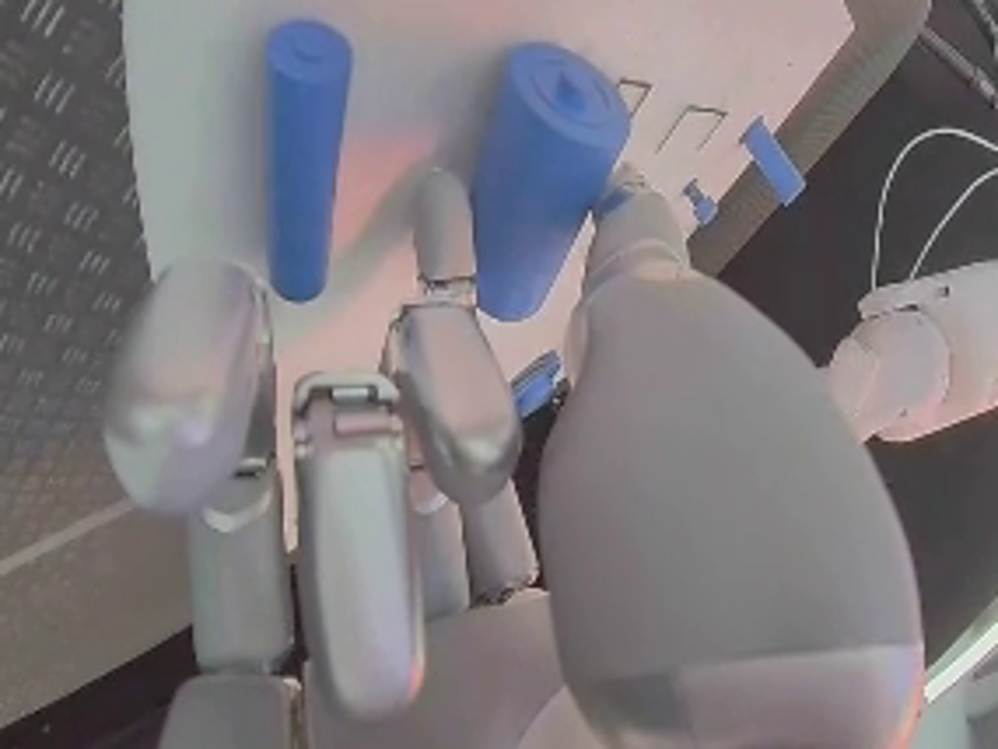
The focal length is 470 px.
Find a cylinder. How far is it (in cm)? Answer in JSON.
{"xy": [309, 68], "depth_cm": 6.4}
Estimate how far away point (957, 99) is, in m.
0.54
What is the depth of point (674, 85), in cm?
17.1
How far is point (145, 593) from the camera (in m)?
0.19
